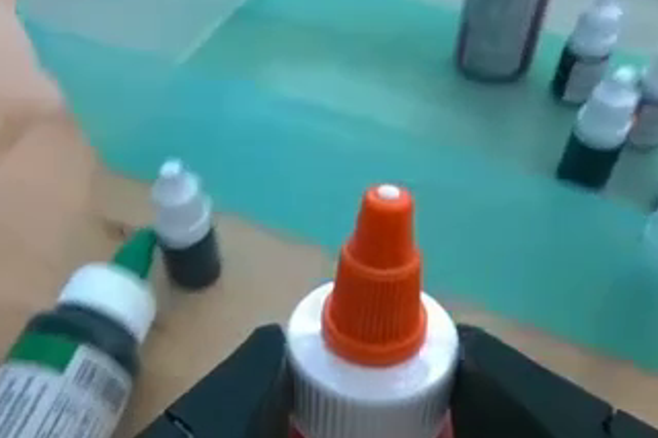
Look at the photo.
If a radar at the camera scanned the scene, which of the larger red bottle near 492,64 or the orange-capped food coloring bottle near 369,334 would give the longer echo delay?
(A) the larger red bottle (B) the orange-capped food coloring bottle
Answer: A
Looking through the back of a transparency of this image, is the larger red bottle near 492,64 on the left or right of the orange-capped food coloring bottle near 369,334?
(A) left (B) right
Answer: A
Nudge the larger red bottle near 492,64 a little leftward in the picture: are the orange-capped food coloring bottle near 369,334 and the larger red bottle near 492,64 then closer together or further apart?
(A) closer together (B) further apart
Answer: A
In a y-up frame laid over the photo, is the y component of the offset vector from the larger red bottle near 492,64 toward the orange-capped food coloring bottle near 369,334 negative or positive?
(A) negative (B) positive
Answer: A
